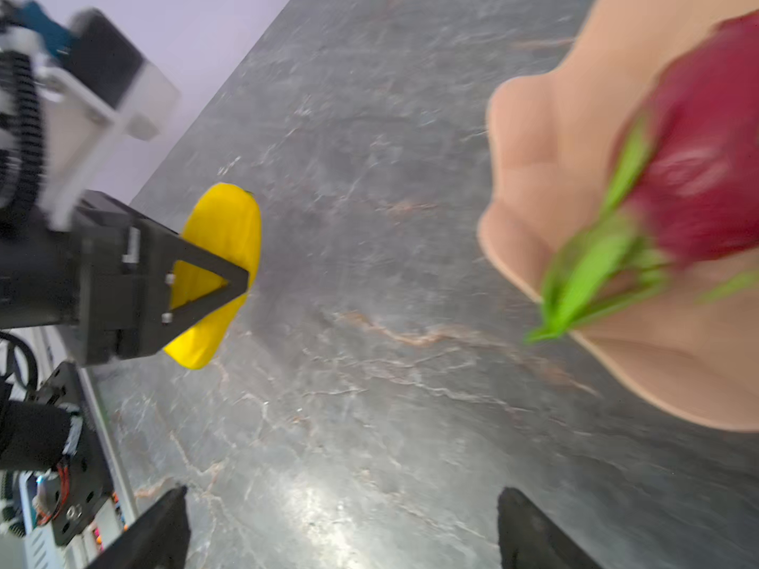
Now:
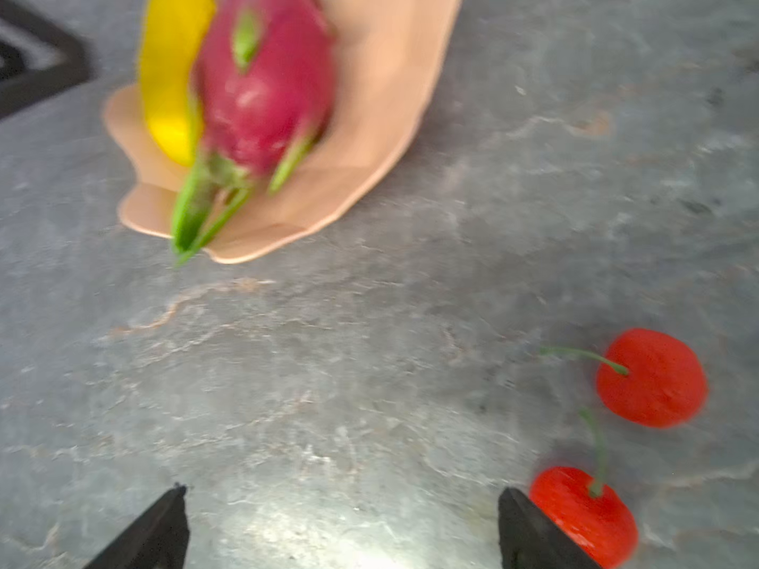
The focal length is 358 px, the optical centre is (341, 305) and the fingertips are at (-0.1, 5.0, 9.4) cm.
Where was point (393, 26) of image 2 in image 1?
out of view
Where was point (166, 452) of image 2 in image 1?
[366, 488]
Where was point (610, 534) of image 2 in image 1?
out of view
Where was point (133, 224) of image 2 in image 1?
[491, 250]
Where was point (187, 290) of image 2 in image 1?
[460, 327]
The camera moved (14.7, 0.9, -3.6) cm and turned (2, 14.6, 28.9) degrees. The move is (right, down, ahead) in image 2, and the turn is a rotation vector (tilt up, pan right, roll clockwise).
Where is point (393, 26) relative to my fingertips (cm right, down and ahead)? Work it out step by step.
Same point in image 1: out of view, so can't triangulate
Depth by eye ≈ 22.9 cm
Right of the camera ≈ 3.3 cm
Down from the camera ≈ -16.7 cm
Offset = (right, down, depth) - fingertips = (3.3, -16.7, 22.9) - (-0.1, 5.0, 9.4) = (3.4, -21.7, 13.5) cm
If I closed now, would that point be between the fingertips? no
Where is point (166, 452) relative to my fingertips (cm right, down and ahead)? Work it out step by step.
Same point in image 1: (366, 488)
Lens distortion: small
Corrected for the turn = (366, 488) rotated by (-2, -14.6, -28.9) degrees = (367, 488)
Shift in x = 367 - 166 = 201 px
Pixels from centre = 367 - 341 = 26 px
Depth = (focal length × move right - pixels from centre × move ahead) / shift = (358 × 14.7 - 26 × (-3.6)) / 201 = (5262.6 - (-93.6)) / 201 = 5356.2 / 201 = 26.6 cm
Right of the camera ≈ -13.1 cm
Down from the camera ≈ 10.3 cm
Offset = (right, down, depth) - fingertips = (-13.1, 10.3, 26.6) - (-0.1, 5.0, 9.4) = (-13.0, 5.3, 17.2) cm
If I closed now, would that point be between the fingertips? no
